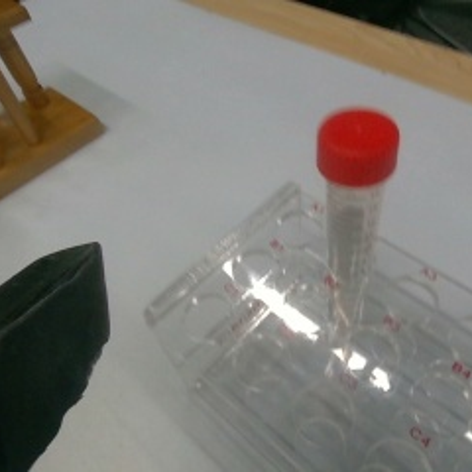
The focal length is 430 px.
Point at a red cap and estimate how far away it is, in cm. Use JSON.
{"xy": [356, 132], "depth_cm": 10.7}
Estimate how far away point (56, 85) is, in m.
0.363
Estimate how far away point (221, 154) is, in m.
0.297
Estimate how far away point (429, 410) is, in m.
0.121
